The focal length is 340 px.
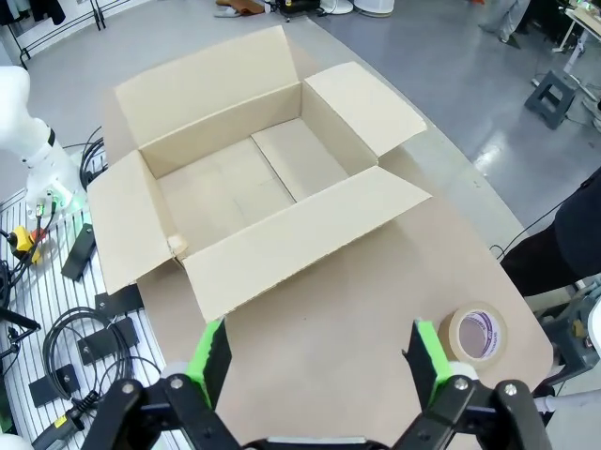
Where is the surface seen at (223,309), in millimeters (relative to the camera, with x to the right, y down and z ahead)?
(-90, 89, 381)

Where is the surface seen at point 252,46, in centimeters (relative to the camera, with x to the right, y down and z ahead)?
(-9.2, -35.5, 56.0)

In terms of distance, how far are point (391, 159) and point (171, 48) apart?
253.5cm

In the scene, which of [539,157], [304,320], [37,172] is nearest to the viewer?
[304,320]

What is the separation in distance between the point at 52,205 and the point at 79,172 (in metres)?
0.129

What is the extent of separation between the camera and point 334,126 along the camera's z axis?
2.006ft

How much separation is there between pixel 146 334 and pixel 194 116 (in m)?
0.454

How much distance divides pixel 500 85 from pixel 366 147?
257.3cm

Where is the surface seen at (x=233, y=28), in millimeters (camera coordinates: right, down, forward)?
(-588, -1791, 2497)

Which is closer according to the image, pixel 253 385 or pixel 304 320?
pixel 253 385

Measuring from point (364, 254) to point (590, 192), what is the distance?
0.662m

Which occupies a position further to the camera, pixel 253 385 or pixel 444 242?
pixel 444 242

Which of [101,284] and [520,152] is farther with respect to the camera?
[520,152]

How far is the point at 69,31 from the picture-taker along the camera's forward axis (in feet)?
8.626

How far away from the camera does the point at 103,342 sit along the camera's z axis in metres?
0.607

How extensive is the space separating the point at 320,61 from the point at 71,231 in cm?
211.9

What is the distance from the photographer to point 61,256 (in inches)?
28.03

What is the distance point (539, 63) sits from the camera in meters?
2.611

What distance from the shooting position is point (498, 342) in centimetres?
44.8

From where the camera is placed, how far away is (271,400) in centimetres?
45.4

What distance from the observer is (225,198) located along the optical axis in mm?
619

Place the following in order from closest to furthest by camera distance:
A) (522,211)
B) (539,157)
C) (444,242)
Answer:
(444,242), (522,211), (539,157)

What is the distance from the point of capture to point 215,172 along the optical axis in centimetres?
64.8
